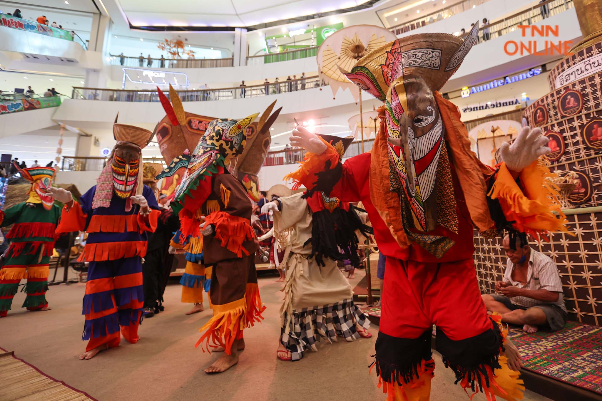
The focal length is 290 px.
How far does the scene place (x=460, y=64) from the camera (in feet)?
3.44

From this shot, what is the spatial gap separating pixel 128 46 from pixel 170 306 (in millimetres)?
20255

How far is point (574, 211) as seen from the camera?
267cm

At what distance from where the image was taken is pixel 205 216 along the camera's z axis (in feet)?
7.50

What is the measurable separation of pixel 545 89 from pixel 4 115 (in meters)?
20.7

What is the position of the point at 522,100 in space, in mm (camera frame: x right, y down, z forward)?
(8067, -3657, 10367)

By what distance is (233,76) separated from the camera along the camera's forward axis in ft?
53.4

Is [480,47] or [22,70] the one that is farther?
[22,70]

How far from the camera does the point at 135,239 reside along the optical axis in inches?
101

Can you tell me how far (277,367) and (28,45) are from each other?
19.2 metres

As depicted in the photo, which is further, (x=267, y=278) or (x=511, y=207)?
(x=267, y=278)

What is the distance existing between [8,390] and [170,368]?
2.86ft

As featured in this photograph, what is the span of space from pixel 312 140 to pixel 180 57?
2134cm

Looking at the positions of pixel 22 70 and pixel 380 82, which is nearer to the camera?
pixel 380 82

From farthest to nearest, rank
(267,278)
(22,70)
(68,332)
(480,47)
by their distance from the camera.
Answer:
(22,70), (480,47), (267,278), (68,332)

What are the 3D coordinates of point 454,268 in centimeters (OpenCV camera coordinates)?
(60, 27, 112)

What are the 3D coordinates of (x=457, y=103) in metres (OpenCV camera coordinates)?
(6.70, -4.14, 12.17)

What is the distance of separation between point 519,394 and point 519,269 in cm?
207

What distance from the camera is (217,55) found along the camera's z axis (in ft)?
64.6

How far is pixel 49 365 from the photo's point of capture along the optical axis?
2131mm

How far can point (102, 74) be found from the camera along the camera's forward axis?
15.3 meters

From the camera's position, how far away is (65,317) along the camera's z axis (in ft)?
11.4

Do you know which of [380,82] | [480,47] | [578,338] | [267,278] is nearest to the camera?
[380,82]
